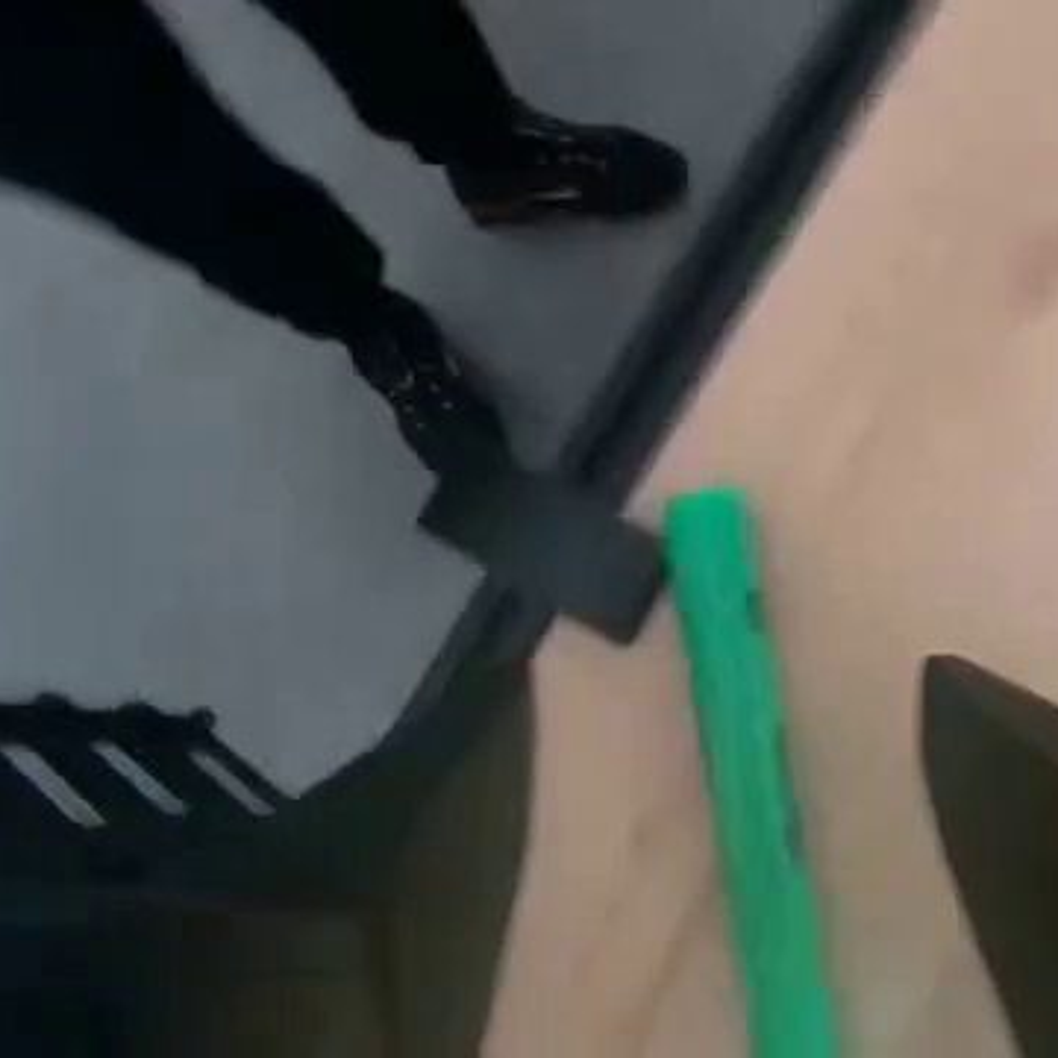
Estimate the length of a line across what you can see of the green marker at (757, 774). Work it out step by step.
Physical size: about 1.6 cm
Opposite edges: (705, 784), (789, 769)
Apparent size = sqrt((789 - 705)^2 + (784 - 769)^2) = 85 px
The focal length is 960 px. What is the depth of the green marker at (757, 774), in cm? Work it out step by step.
Depth = focal length * physical size / apparent size = 960 * 1.6 / 85 = 18.1 cm
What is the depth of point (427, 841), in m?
0.066
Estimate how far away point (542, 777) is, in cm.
20.3
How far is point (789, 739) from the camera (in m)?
0.191
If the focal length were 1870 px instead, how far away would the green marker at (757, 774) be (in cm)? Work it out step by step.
Depth = focal length * physical size / apparent size = 1870 * 1.6 / 85 = 35.2 cm
